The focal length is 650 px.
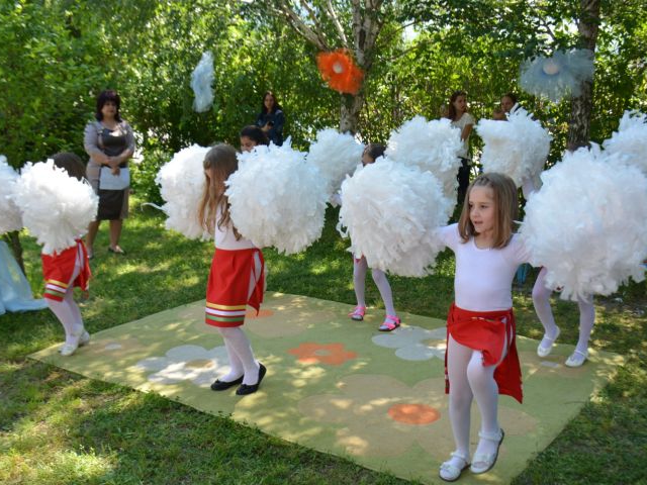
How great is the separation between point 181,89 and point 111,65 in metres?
3.24

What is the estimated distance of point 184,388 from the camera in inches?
159

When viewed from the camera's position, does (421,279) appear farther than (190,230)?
Yes

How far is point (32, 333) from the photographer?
5.06 metres

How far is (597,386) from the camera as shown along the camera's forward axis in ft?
13.0

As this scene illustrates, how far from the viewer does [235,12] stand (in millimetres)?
7723

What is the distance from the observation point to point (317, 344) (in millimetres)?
4793

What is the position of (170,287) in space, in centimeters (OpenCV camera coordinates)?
(-151, 44, 643)

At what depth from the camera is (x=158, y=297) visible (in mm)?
6078

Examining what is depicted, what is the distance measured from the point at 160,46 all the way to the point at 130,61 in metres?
0.60

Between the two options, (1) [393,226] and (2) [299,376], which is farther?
(2) [299,376]

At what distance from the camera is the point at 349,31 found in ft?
28.9

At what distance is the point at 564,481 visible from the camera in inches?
117

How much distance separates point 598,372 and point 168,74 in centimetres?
885

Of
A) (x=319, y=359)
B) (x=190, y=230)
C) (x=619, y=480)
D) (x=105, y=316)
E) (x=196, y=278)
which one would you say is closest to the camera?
(x=619, y=480)

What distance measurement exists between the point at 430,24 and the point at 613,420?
16.3ft

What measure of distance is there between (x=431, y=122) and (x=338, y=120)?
19.1ft

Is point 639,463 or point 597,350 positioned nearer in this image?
point 639,463

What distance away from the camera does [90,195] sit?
4504 mm

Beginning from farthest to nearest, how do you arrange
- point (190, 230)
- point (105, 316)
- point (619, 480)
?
1. point (105, 316)
2. point (190, 230)
3. point (619, 480)

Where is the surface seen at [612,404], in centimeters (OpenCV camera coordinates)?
(164, 92, 372)

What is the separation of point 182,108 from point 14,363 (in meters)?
7.27

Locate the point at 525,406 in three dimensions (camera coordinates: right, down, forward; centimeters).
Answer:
(114, 93, 368)
